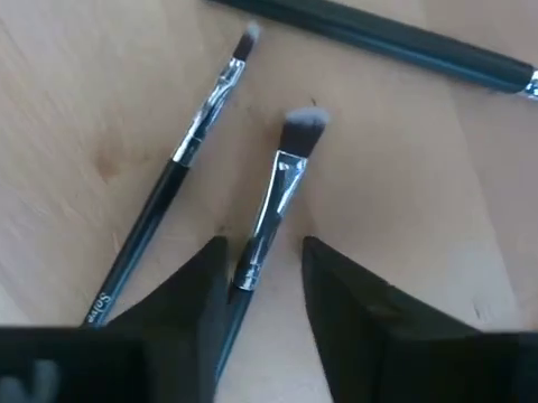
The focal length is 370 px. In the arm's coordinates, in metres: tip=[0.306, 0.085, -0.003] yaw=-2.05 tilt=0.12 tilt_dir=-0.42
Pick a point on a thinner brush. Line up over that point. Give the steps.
Thinner brush: at (193, 134)
Spot straight below the gripper: (265, 263)
Gap right in the image: about -0.020 m
Gap up in the image: about 0.038 m
Image right, in the arm's axes = (cos(yaw), sin(yaw)) = (cos(-2.05), sin(-2.05)) = (-0.461, -0.887)
Image up, in the arm's axes = (-sin(yaw), cos(yaw)) = (0.887, -0.461)
Move = gap right * image right + gap up * image up = -0.020 * (-0.461, -0.887) + 0.038 * (0.887, -0.461) = (0.043, 0.000) m
Target = tip + move = (0.306, 0.085) + (0.043, 0.000) = (0.349, 0.085) m
Distance to move = sqrt(0.043^2 + 0.000^2) = 0.043 m
Lined up before the move (within 0.02 m)? 0.043 >= 0.02, so no
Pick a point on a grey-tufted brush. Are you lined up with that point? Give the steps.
Grey-tufted brush: at (279, 185)
Spot straight below the gripper: (265, 263)
Gap right in the image: about 0.003 m
Gap up in the image: about 0.025 m
Image right, in the arm's axes = (cos(yaw), sin(yaw)) = (cos(-2.05), sin(-2.05)) = (-0.461, -0.887)
Image up, in the arm's axes = (-sin(yaw), cos(yaw)) = (0.887, -0.461)
Move = gap right * image right + gap up * image up = 0.003 * (-0.461, -0.887) + 0.025 * (0.887, -0.461) = (0.021, -0.014) m
Target = tip + move = (0.306, 0.085) + (0.021, -0.014) = (0.327, 0.071) m
Distance to move = sqrt(0.021^2 + (-0.014)^2) = 0.025 m
Lined up (within 0.02 m)? 0.025 >= 0.02, so no
